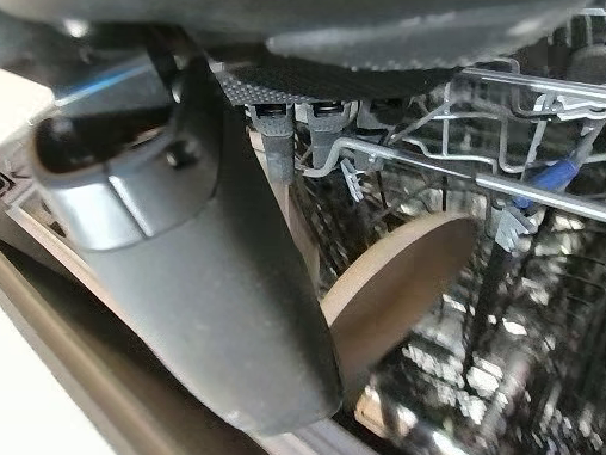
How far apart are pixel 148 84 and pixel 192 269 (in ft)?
0.101

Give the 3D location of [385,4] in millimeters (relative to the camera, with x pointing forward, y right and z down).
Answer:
(58, 13, -34)

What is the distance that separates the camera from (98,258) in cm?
6.6

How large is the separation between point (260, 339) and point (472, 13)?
7.0 cm

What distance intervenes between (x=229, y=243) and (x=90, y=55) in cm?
3.5

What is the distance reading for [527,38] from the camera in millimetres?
65

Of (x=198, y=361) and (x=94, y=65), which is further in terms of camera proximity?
(x=198, y=361)

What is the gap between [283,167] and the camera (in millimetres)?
167

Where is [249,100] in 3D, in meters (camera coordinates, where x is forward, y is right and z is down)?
(0.093, -0.013, -0.032)

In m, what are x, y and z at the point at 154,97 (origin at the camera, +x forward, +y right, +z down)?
(0.057, -0.023, -0.020)

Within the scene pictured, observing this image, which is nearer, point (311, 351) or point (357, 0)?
point (357, 0)

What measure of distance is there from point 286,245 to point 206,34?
42 mm

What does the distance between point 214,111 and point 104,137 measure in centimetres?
1.8

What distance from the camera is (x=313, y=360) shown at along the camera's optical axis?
88 mm

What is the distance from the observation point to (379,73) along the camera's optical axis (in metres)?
0.077

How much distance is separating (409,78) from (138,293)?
0.071 meters

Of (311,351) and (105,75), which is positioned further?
(311,351)

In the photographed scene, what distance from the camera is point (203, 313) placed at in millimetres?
69

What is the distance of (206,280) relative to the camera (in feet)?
0.217

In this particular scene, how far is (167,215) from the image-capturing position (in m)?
0.060

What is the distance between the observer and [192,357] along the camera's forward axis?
2.97 inches
